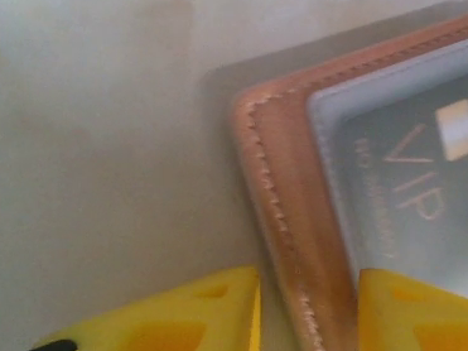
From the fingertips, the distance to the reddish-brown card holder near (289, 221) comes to 0.6 inches.
